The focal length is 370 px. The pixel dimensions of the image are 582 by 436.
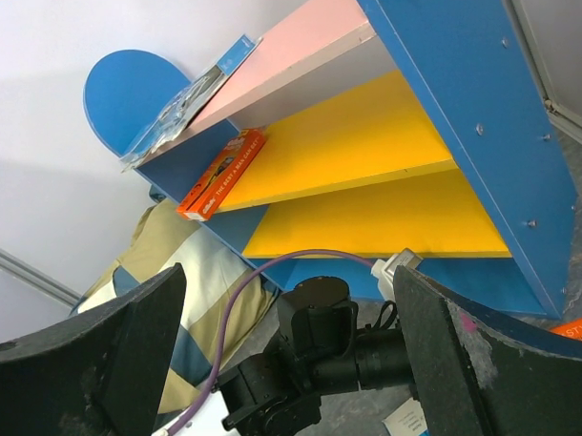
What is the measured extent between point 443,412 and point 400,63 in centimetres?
22.5

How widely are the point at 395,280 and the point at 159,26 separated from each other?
67.7 centimetres

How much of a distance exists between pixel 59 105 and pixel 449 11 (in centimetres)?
73.4

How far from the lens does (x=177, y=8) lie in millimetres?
636

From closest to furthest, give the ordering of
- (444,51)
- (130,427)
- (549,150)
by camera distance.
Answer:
(130,427), (444,51), (549,150)

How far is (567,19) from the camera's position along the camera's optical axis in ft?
1.736

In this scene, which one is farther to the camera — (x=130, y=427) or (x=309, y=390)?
(x=309, y=390)

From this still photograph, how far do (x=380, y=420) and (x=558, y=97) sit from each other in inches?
24.63

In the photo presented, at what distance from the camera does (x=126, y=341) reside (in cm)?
9.7

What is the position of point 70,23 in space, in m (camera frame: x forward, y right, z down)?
(0.648, -0.384, -0.338)

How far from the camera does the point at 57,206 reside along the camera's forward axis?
0.873 metres

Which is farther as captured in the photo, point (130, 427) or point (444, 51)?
point (444, 51)

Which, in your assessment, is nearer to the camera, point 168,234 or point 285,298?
point 285,298

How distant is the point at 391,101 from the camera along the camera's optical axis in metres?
0.440

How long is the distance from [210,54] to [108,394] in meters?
0.691

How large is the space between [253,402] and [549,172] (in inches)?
16.15

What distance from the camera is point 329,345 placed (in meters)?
0.344

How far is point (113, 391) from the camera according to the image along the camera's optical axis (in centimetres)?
9.0

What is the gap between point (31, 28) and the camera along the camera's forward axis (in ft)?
2.140

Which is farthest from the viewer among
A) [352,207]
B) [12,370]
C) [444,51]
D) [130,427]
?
[352,207]

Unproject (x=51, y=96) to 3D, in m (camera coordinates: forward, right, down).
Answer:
(0.725, -0.465, -0.236)

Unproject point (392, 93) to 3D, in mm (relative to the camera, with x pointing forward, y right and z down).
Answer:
(450, 123, -150)

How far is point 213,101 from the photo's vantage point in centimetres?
45.1
